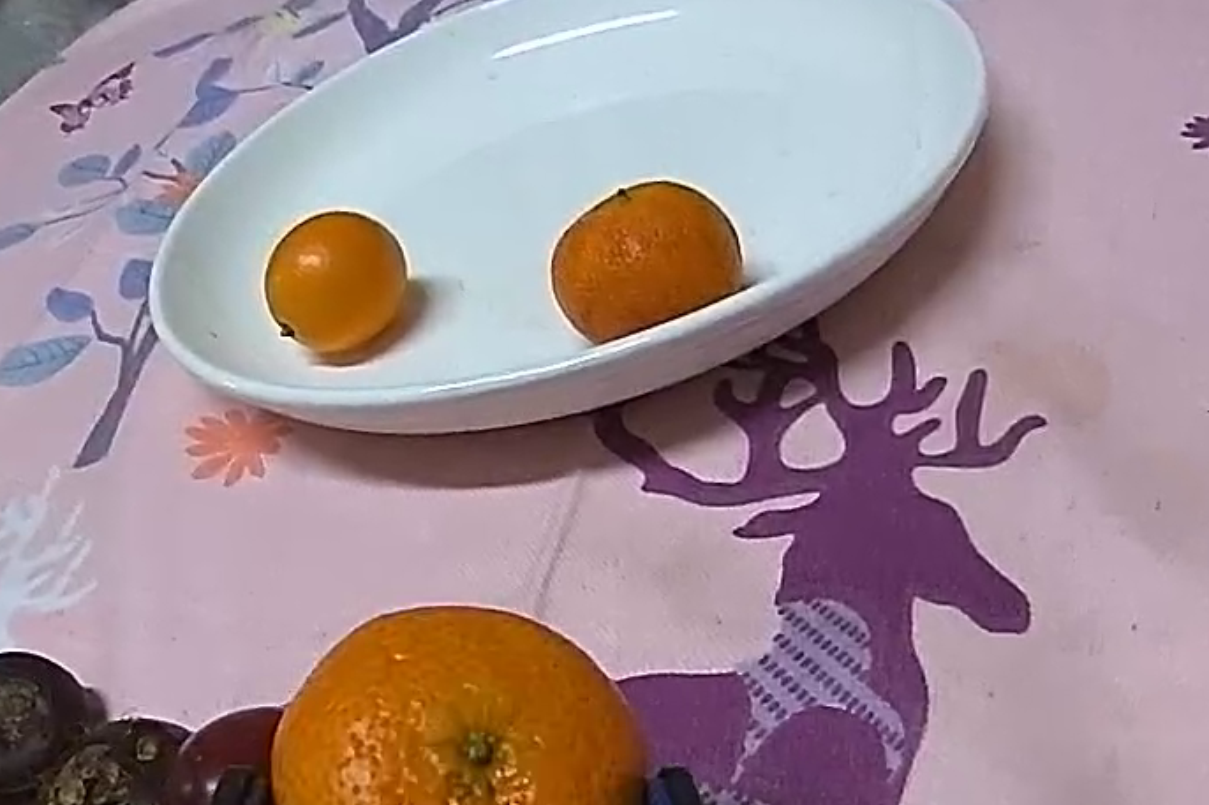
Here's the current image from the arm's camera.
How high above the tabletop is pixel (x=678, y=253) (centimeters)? About 3.0 cm.
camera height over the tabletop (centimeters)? About 16.3 cm.
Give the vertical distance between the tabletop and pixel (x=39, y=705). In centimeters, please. About 1.5 cm.
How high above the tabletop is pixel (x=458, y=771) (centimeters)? About 7.2 cm.
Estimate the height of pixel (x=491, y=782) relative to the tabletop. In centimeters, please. About 7.1 cm.
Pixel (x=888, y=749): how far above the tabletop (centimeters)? About 0.0 cm.
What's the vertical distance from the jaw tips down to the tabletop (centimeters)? About 5.2 cm.
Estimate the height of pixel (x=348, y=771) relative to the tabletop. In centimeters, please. About 7.4 cm.
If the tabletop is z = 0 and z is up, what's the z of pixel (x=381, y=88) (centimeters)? About 1.8 cm.
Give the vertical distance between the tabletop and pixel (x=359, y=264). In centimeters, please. About 2.9 cm.
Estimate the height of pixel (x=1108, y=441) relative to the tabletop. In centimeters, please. About 0.0 cm.
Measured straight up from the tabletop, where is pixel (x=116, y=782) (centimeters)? About 1.6 cm.
